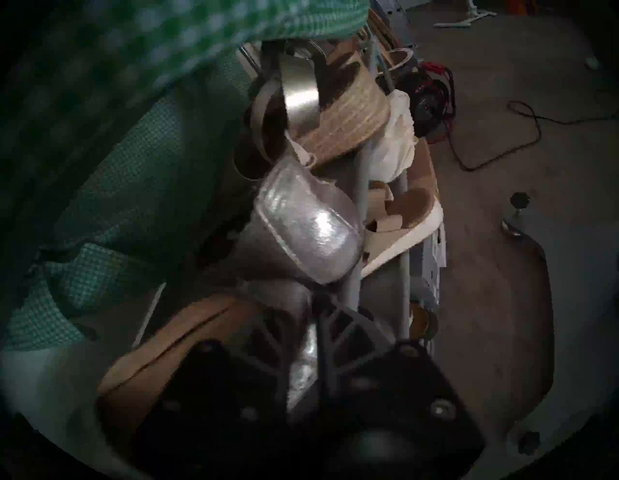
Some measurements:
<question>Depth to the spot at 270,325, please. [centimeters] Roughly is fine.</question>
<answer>~9 cm</answer>
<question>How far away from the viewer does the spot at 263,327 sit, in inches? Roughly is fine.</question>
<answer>~4 in</answer>
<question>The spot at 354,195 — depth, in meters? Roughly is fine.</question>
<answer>~0.20 m</answer>
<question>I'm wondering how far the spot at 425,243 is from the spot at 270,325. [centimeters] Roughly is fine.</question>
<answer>~36 cm</answer>
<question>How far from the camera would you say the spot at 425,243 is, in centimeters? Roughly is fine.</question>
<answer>~38 cm</answer>
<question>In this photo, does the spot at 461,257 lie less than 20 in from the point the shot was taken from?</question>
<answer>no</answer>
